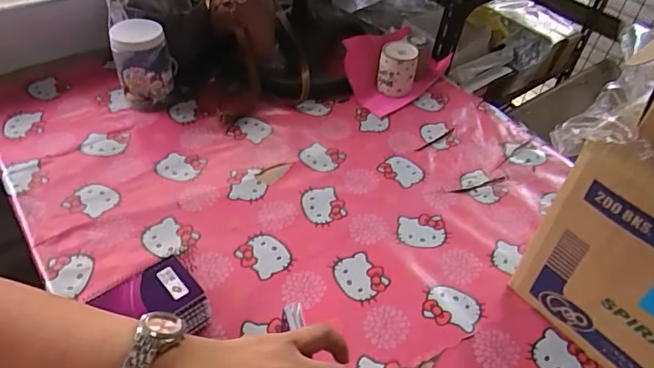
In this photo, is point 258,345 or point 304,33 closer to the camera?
point 258,345

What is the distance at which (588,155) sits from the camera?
0.532 metres

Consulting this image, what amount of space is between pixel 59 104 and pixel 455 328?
860 mm

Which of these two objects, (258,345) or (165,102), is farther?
(165,102)

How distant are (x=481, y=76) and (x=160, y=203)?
861 mm

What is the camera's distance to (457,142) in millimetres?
974

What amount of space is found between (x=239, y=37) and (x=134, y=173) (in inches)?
13.95

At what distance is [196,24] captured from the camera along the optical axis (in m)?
0.991

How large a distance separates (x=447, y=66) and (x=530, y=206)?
430mm

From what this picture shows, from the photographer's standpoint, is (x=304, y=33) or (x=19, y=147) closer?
(x=19, y=147)

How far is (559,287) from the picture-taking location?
25.94 inches

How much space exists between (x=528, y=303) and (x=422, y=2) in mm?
1111

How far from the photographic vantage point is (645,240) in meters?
0.521

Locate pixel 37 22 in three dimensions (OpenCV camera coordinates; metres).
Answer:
(-0.600, -0.334, 1.007)

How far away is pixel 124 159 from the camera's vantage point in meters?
0.897

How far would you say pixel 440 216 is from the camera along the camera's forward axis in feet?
2.739

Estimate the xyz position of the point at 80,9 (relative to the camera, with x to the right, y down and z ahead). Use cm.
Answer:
(-52.1, -36.9, 102.9)

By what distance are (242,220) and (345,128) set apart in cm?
31.1

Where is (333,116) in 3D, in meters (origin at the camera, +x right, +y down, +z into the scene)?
(0.013, -0.142, 1.020)

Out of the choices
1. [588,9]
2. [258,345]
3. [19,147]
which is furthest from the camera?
[588,9]

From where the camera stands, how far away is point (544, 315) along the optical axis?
0.699 metres

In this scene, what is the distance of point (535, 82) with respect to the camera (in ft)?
5.279

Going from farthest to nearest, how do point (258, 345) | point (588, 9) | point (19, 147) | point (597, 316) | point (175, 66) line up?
1. point (588, 9)
2. point (175, 66)
3. point (19, 147)
4. point (597, 316)
5. point (258, 345)
